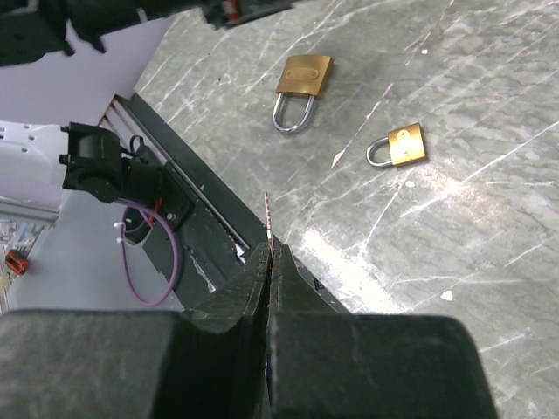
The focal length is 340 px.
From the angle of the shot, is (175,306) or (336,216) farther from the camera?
(175,306)

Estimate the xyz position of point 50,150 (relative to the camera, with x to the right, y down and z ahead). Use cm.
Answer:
(-28.0, -6.8, 40.4)

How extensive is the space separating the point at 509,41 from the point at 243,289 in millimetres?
350

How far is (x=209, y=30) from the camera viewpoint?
0.59 meters

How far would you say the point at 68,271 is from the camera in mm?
663

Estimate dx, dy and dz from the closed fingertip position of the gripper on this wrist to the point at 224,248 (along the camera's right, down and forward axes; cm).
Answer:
(-7.4, 3.4, 29.7)

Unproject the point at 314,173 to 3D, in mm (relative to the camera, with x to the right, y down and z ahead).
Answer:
(33, -39, 395)

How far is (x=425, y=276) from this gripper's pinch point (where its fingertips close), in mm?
205

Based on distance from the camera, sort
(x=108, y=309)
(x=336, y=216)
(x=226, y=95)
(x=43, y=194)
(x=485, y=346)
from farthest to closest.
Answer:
(x=43, y=194), (x=108, y=309), (x=226, y=95), (x=336, y=216), (x=485, y=346)

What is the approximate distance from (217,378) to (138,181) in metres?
0.50

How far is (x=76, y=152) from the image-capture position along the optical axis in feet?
1.38

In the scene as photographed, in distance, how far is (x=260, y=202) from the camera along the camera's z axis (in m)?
0.43

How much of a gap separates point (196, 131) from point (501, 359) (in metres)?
0.48

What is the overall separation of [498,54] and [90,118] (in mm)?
728

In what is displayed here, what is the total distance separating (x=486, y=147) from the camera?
29.9 cm

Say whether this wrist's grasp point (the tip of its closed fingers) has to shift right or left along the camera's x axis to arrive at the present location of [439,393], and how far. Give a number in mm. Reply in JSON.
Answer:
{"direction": "right", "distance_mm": 19}

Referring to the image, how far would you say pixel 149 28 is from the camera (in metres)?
0.68

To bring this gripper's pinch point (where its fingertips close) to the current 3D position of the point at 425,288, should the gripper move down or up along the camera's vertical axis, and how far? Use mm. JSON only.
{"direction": "down", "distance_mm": 53}

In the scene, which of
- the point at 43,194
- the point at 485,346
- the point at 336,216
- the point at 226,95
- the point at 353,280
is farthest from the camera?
the point at 43,194

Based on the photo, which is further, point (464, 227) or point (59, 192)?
point (59, 192)

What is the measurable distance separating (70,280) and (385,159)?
62.5 cm

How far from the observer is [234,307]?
0.08 meters

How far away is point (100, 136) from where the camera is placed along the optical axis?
0.45 metres

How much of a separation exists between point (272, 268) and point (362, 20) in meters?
0.39

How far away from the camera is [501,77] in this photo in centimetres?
30.5

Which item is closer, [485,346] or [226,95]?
[485,346]

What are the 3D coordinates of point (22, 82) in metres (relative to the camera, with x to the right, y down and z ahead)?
(-0.470, -0.223, 0.606)
